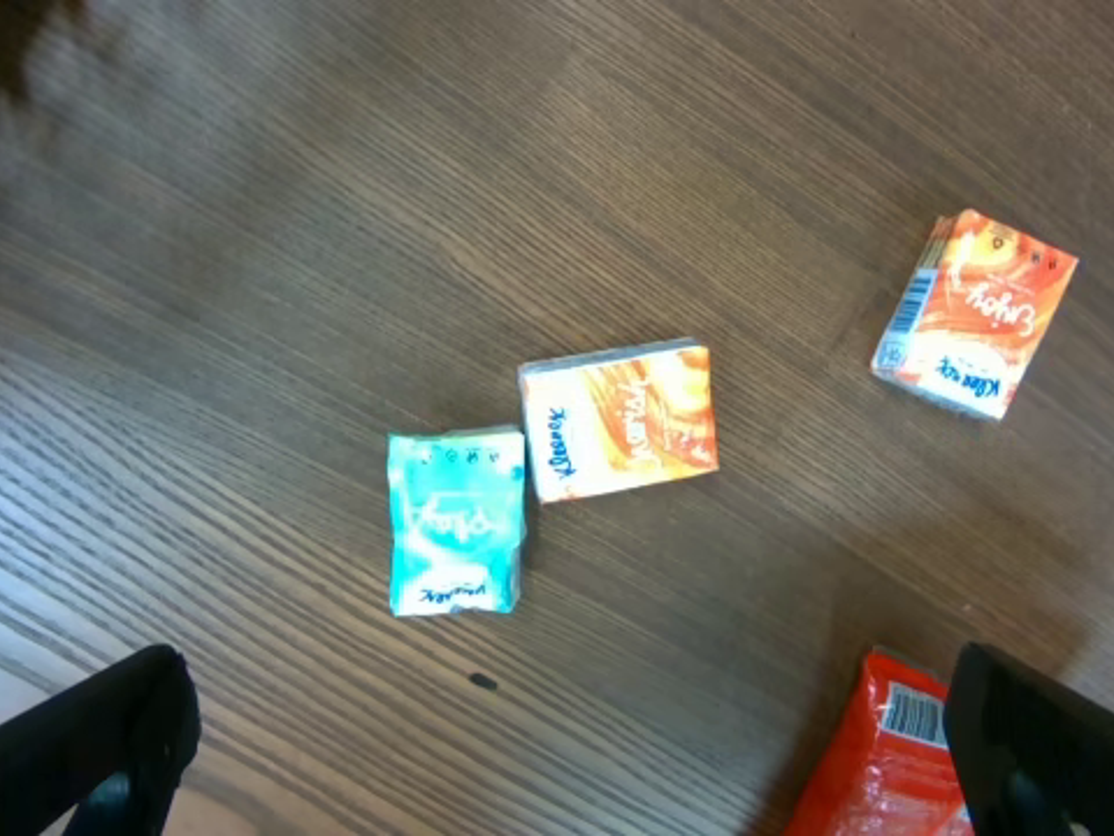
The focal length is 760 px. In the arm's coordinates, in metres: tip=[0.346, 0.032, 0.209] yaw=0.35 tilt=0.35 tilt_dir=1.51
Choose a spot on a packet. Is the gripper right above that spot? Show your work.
Packet: at (456, 472)
Where the gripper would land: (497, 440)
Offset right in the image: about -0.015 m
Offset up in the image: about -0.012 m
Image right, in the arm's axes = (cos(yaw), sin(yaw)) = (cos(0.35), sin(0.35)) = (0.939, 0.343)
Image up, in the arm's axes = (-sin(yaw), cos(yaw)) = (-0.343, 0.939)
Move = offset right * image right + offset up * image up = -0.015 * (0.939, 0.343) + (-0.012) * (-0.343, 0.939) = (-0.010, -0.016) m
New position = tip + move = (0.346, 0.032) + (-0.010, -0.016) = (0.336, 0.016) m
Length of the move = sqrt((-0.010)^2 + (-0.016)^2) = 0.019 m
Lined up (within 0.02 m)? 0.019 < 0.02, so yes
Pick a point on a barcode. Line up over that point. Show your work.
Barcode: at (913, 709)
Where the gripper would land: (497, 440)
Offset right in the image: about 0.183 m
Offset up in the image: about -0.124 m
Image right, in the arm's axes = (cos(yaw), sin(yaw)) = (cos(0.35), sin(0.35)) = (0.939, 0.343)
Image up, in the arm's axes = (-sin(yaw), cos(yaw)) = (-0.343, 0.939)
Move = offset right * image right + offset up * image up = 0.183 * (0.939, 0.343) + (-0.124) * (-0.343, 0.939) = (0.214, -0.054) m
New position = tip + move = (0.346, 0.032) + (0.214, -0.054) = (0.560, -0.022) m
Length of the move = sqrt(0.214^2 + (-0.054)^2) = 0.221 m
Lined up to begin with (within 0.02 m)? 0.221 >= 0.02, so no
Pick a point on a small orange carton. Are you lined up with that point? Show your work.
Small orange carton: at (992, 277)
Where the gripper would land: (497, 440)
Offset right in the image: about 0.196 m
Offset up in the image: about 0.062 m
Image right, in the arm's axes = (cos(yaw), sin(yaw)) = (cos(0.35), sin(0.35)) = (0.939, 0.343)
Image up, in the arm's axes = (-sin(yaw), cos(yaw)) = (-0.343, 0.939)
Move = offset right * image right + offset up * image up = 0.196 * (0.939, 0.343) + 0.062 * (-0.343, 0.939) = (0.163, 0.125) m
New position = tip + move = (0.346, 0.032) + (0.163, 0.125) = (0.509, 0.157) m
Length of the move = sqrt(0.163^2 + 0.125^2) = 0.205 m
Lined up (within 0.02 m)? 0.205 >= 0.02, so no
